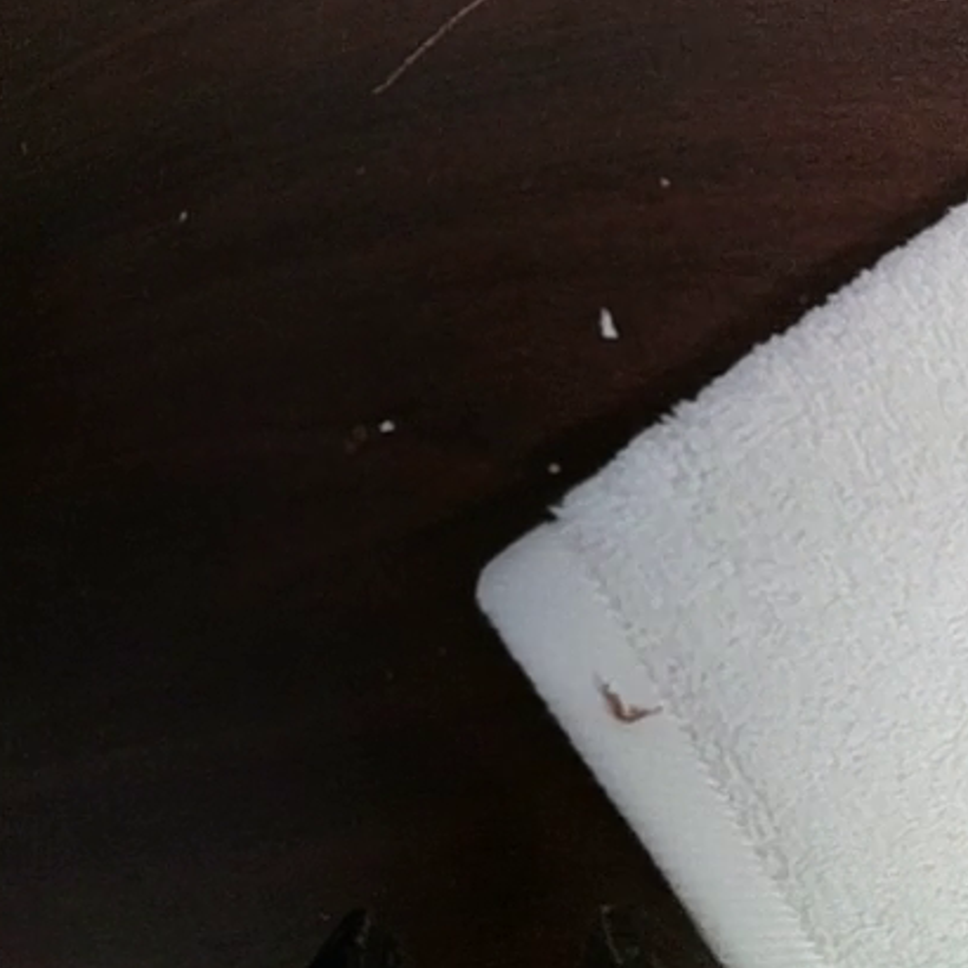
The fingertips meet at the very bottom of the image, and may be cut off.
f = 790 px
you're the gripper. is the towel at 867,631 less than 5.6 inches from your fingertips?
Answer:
yes
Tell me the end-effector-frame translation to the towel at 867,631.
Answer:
right by 2.1 inches, up by 1.3 inches, forward by 0.9 inches
